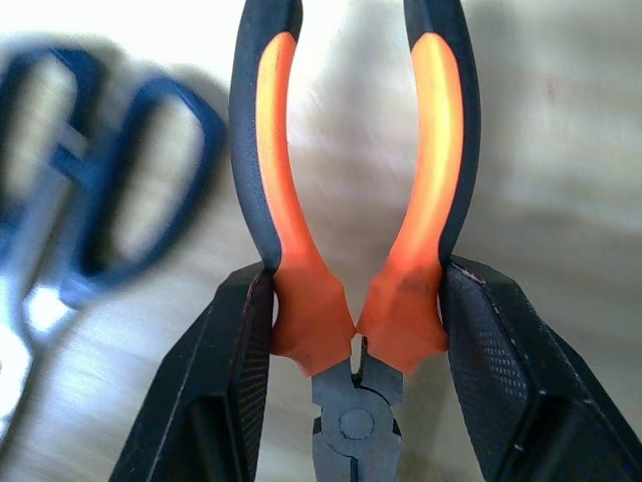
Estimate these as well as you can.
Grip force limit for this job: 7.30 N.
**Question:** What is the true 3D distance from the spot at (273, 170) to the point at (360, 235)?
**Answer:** about 0.05 m

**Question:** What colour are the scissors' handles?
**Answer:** Dark blue

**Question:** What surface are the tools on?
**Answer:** A pale, wood-like surface

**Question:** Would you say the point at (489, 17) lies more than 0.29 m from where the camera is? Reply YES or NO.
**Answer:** NO

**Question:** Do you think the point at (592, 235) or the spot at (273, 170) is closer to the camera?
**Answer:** the spot at (273, 170)

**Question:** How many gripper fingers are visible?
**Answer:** There are two gripper fingers visible.

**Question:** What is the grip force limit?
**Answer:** The grip force limit is 7.30 N.

